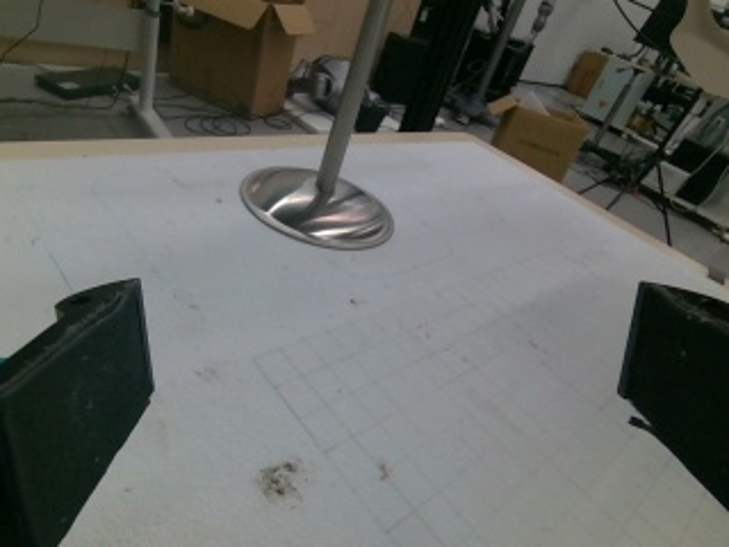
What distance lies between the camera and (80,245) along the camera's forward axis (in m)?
0.322

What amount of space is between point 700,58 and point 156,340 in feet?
1.555

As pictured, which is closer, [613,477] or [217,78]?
[613,477]

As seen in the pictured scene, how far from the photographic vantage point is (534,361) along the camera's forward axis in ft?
1.246

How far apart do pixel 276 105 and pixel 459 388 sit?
95.83 inches

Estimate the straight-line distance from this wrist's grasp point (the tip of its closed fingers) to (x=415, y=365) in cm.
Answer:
22.6

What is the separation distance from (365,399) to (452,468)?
60mm

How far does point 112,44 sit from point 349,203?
173.0 cm

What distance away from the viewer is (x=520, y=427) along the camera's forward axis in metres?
0.316

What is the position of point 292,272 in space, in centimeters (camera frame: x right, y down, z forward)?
(-5.5, -0.1, 37.3)

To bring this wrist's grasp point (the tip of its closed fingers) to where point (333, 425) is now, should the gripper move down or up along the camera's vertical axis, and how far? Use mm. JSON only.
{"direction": "down", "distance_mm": 76}

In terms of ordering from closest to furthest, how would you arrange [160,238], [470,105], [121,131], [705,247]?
[160,238]
[121,131]
[705,247]
[470,105]

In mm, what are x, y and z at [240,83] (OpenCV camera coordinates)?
(-588, -897, 2296)

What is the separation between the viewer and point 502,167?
77.2cm

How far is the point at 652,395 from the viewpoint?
0.290 feet

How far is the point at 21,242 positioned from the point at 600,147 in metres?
3.951

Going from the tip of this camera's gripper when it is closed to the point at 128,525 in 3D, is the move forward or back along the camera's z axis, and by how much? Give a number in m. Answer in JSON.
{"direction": "forward", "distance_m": 0.081}

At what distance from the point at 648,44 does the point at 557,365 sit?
3.566 meters

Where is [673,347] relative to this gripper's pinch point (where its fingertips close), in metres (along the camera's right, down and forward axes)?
(0.048, 0.005, -0.030)

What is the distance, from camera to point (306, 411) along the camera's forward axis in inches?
10.69

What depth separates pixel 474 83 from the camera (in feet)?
12.150

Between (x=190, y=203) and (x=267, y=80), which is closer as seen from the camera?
(x=190, y=203)

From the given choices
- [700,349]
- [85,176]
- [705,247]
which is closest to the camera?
[700,349]

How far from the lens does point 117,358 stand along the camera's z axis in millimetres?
74

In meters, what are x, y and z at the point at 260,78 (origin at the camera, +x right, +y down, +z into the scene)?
(-0.490, -0.915, 2.294)

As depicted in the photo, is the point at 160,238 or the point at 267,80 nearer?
the point at 160,238

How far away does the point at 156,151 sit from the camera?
46.3 cm
